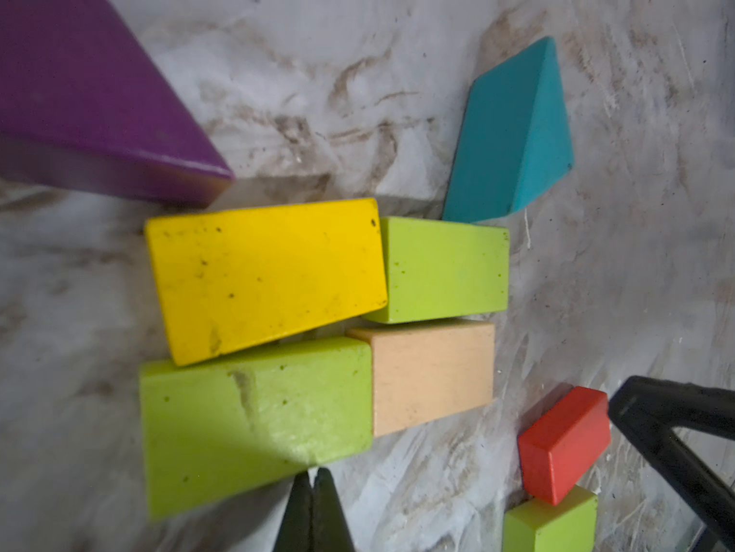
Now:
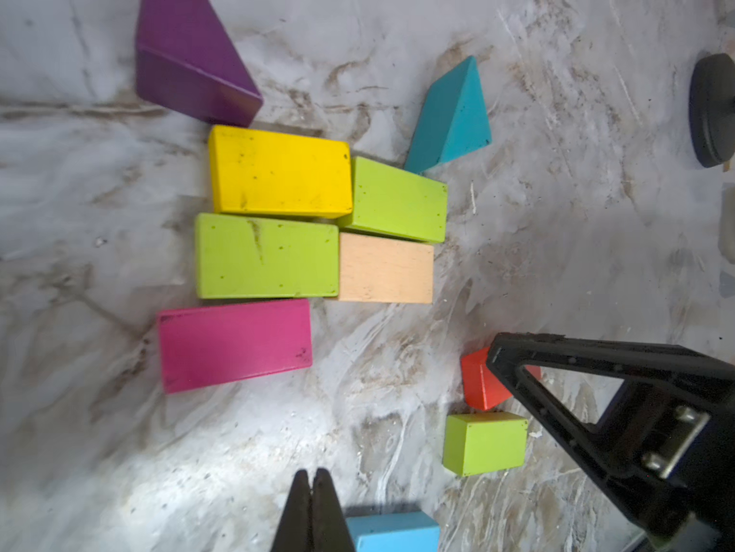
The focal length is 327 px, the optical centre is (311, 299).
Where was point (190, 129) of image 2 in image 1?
[111, 217]
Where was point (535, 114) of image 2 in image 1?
[593, 100]
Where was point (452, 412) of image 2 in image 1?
[510, 506]
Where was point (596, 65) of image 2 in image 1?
[655, 24]
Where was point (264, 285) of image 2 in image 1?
[263, 464]
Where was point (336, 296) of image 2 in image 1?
[370, 440]
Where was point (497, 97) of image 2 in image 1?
hidden
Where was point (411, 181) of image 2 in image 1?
[463, 237]
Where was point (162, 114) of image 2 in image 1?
[51, 201]
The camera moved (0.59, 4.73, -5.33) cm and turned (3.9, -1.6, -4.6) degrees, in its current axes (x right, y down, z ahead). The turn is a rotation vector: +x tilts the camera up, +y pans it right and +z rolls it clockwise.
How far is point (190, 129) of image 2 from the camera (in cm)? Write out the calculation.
Match in image 1: (111, 217)
Lens distortion: small, but non-square pixels can throw off triangulation
Depth by eye ≈ 13.0 cm
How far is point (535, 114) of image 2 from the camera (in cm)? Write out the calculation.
Match in image 1: (593, 100)
Lens distortion: small, but non-square pixels can throw off triangulation
Depth by eye ≈ 23.4 cm
